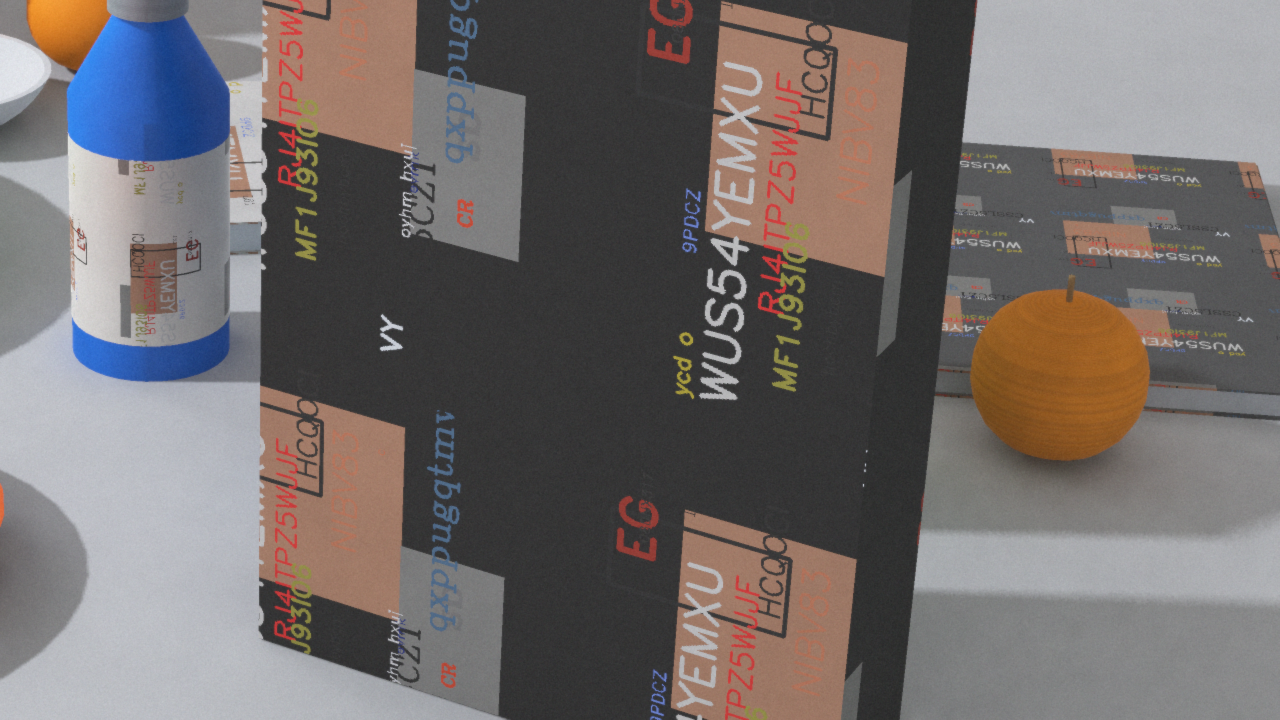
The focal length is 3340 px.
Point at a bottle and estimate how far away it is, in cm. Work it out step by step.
Position in the image: (149, 198)
Edge pixels: (69, 191), (229, 191)
Size in pixels = 229 - 69 = 160 px
Physical size ~ 5.9 cm
Depth = focal length * physical size / size in pixels = 3340 * 5.9 / 160 = 123.2 cm
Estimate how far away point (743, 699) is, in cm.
102.4
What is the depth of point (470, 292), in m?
1.012
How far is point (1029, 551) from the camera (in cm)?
118.8
